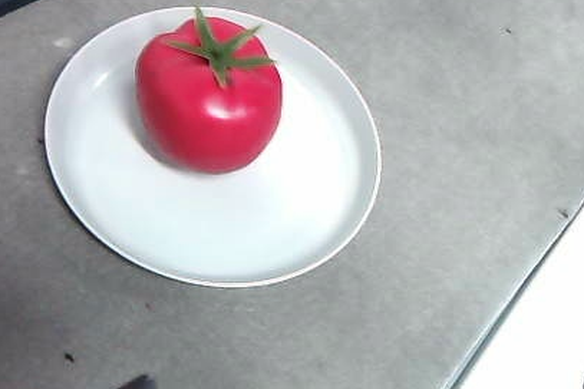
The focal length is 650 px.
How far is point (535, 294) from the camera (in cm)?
42.6
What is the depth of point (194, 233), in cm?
36.0
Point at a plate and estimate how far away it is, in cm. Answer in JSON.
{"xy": [263, 226], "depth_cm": 37.6}
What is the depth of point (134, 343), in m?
0.328
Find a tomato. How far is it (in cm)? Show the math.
Position in the image: (211, 96)
Edge pixels: (172, 31), (249, 163)
Apparent span = √((249 − 172)² + (163 − 31)²) = 153 px
True span ≈ 7.7 cm
Depth = focal length × true span ÷ apparent span = 650 × 7.7 ÷ 153 = 32.7 cm
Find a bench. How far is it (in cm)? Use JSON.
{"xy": [477, 104], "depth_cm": 47.7}
